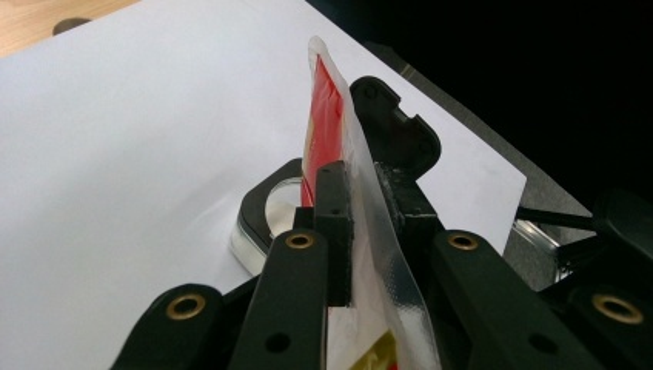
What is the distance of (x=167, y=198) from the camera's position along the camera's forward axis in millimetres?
285

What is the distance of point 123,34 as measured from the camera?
342 millimetres

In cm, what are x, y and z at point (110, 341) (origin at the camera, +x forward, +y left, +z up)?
(23.0, 14.9, -10.9)

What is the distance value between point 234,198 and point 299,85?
163 mm

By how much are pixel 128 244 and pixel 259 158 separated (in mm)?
136

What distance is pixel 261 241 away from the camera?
8.55 inches

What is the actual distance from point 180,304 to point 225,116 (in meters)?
0.303

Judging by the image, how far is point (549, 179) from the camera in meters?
1.462

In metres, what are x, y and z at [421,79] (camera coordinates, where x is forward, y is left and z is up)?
(1.222, -0.354, 0.385)

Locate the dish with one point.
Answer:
[274, 211]

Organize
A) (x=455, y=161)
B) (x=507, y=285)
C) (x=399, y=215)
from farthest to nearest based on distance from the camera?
(x=455, y=161) > (x=399, y=215) > (x=507, y=285)

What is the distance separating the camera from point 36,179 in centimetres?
25.8

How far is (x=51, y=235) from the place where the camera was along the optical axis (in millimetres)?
245

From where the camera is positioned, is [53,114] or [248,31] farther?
[248,31]

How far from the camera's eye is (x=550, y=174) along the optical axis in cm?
118.8

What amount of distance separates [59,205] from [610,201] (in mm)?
535

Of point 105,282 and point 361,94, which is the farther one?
point 105,282

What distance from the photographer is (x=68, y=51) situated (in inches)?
12.36
